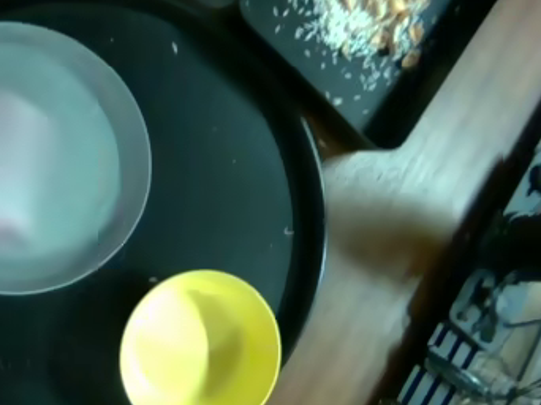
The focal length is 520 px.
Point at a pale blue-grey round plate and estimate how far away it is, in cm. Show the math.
Pixel: (114, 124)
Endpoints: (7, 22), (7, 293)
Size in pixels = 293 - 22 = 271 px
Actual size: about 18.7 cm
Depth = focal length * actual size / size in pixels = 520 * 18.7 / 271 = 35.9 cm
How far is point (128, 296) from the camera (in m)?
0.393
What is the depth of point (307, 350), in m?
0.445
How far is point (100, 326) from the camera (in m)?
0.386
